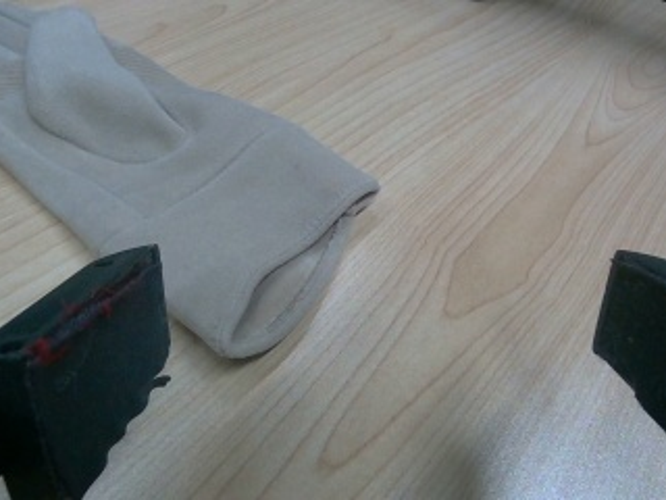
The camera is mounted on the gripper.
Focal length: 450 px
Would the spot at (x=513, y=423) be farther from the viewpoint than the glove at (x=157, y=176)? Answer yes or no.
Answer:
No
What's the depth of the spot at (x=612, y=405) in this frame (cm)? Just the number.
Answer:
12.5
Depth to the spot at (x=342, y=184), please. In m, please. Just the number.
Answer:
0.156
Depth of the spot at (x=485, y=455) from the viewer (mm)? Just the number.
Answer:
114
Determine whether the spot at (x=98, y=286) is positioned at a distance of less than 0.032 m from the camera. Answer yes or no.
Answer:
No
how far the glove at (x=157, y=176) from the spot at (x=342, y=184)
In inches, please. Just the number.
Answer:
2.7
